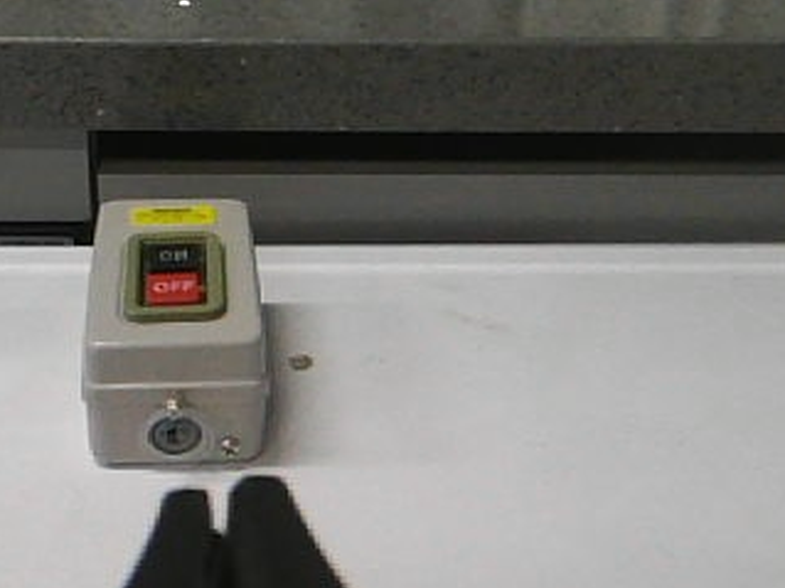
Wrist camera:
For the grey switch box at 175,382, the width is 0.056 m.
